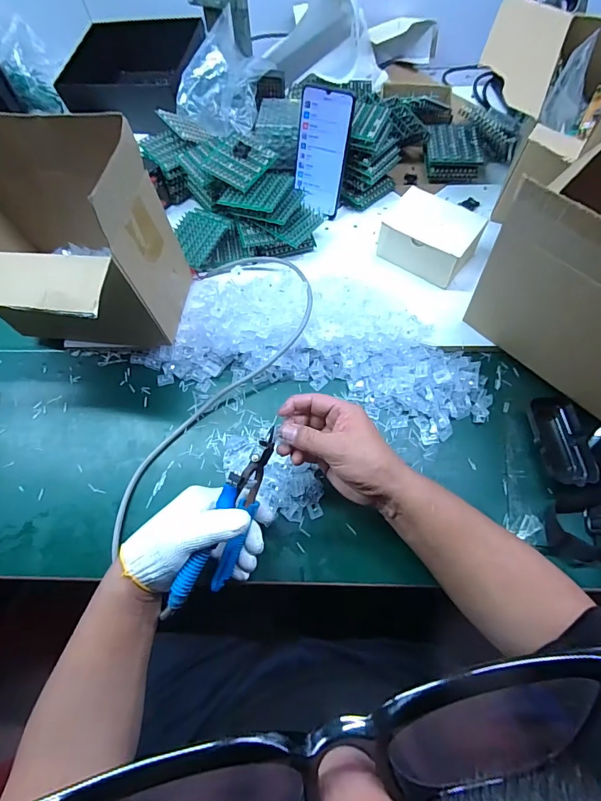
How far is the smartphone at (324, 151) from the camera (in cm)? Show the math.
Edges: (330, 86), (312, 209)
Physical size across the view ≈ 18.3 cm
Apparent size = √((330 − 312)² + (209 − 86)²) = 124 px
Focal length ≈ 410 px
Depth = focal length × physical size ÷ apparent size = 410 × 18.3 ÷ 124 = 60.5 cm
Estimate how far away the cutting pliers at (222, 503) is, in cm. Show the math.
Edges: (273, 425), (175, 611)
Physical size across the view ≈ 21.4 cm
Apparent size = √((273 − 175)² + (611 − 425)²) = 210 px
Depth = focal length × physical size ÷ apparent size = 410 × 21.4 ÷ 210 = 41.8 cm
